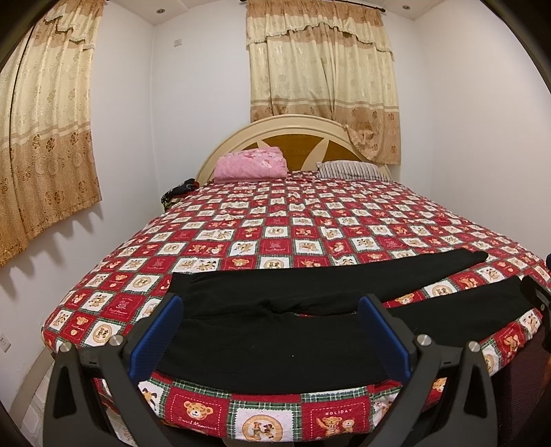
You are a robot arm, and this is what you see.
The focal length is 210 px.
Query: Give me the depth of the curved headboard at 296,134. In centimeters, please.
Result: About 174.6 cm.
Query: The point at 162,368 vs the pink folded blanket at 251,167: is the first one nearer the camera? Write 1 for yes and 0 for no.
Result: 1
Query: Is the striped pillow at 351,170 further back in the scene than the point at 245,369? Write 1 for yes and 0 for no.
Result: 1
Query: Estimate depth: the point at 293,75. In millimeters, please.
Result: About 1527 mm.
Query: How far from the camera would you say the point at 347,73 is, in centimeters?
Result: About 146.9 cm.
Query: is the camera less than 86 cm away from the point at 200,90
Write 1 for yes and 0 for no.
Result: 0
